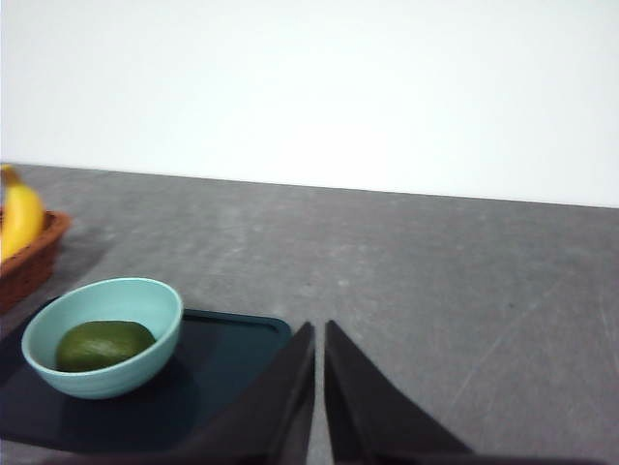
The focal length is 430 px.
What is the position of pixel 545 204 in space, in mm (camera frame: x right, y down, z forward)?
(359, -41, 691)

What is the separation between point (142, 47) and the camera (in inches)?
27.33

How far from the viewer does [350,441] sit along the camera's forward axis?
0.081m

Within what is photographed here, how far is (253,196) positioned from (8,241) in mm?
344

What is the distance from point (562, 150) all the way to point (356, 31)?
13.91 inches

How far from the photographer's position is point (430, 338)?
1.401ft

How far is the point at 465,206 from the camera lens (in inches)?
26.87

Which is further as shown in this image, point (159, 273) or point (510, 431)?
point (159, 273)

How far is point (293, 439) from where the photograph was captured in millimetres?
85

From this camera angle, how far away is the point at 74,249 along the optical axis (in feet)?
1.862

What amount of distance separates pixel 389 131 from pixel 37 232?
0.494 m

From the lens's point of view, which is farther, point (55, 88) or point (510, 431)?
point (55, 88)

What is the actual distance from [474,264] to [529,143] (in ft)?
0.801

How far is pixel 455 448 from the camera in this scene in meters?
0.067

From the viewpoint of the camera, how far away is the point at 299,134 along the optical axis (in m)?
0.713

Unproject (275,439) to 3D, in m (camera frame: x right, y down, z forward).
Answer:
(-0.007, 0.033, 0.070)

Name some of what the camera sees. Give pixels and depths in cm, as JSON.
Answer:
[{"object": "avocado", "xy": [103, 345], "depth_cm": 34.4}, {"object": "table", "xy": [464, 292], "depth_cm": 49.3}, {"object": "tray", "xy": [233, 359], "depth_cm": 39.8}]

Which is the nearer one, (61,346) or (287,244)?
(61,346)
